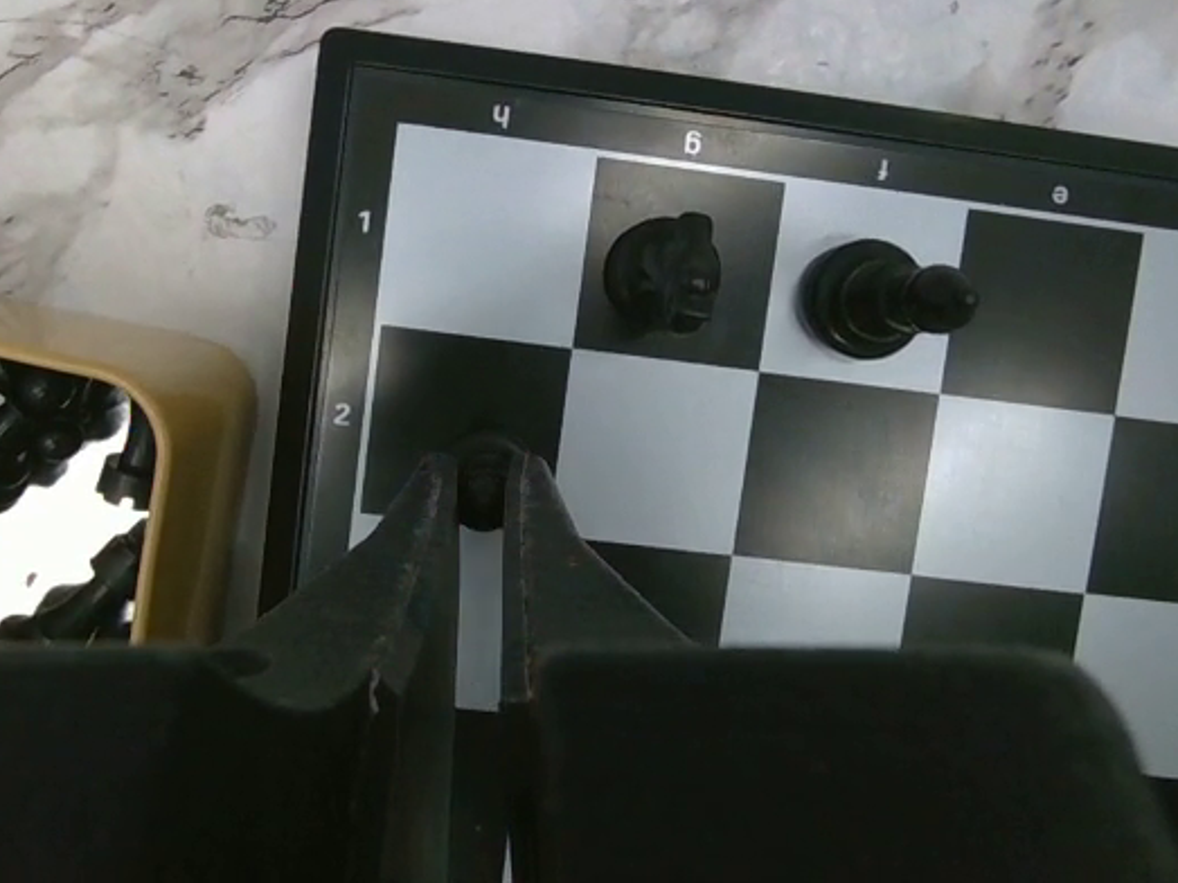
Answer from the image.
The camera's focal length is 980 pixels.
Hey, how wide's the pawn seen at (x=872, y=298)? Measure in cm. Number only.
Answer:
1.8
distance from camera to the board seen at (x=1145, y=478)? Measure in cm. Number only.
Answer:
16.8
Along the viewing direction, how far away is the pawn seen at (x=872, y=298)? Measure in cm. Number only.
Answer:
15.2
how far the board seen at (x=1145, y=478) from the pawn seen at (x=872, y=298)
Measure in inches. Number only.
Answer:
2.5
